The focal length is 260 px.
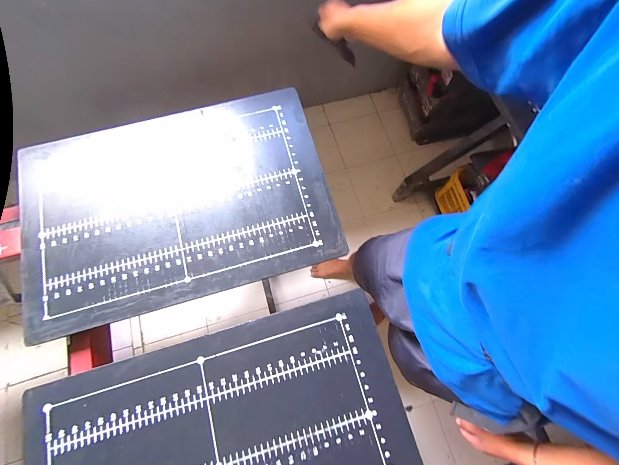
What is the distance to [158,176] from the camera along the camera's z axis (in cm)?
55.0

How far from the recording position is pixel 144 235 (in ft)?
1.66

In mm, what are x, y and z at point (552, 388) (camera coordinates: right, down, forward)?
(248, 159, 266)

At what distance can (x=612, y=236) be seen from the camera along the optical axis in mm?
192

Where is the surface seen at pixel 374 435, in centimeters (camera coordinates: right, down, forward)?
(10.7, 33.2, 42.6)

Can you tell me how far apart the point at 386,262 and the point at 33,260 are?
0.70 m

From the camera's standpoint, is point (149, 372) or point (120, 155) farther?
point (120, 155)

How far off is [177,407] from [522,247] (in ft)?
1.74

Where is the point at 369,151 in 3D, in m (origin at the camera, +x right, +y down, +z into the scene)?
(0.363, -0.490, 1.579)

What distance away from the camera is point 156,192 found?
0.54 meters

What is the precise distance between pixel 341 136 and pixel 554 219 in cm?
152.9

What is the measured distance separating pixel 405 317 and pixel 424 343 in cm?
6.0

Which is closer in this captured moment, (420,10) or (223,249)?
(420,10)

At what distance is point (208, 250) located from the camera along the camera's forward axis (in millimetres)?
502

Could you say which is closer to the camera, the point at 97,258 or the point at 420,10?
the point at 420,10

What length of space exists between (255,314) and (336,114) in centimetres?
128.1

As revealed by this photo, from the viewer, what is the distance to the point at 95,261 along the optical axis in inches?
19.40

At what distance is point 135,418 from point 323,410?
0.31 metres

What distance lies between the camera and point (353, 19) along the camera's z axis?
18.03 inches

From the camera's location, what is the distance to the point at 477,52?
0.855 ft

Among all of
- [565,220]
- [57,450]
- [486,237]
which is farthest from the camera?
[57,450]

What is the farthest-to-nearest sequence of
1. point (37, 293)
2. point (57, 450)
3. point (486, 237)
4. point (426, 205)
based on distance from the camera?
1. point (426, 205)
2. point (37, 293)
3. point (57, 450)
4. point (486, 237)

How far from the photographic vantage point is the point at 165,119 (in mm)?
575
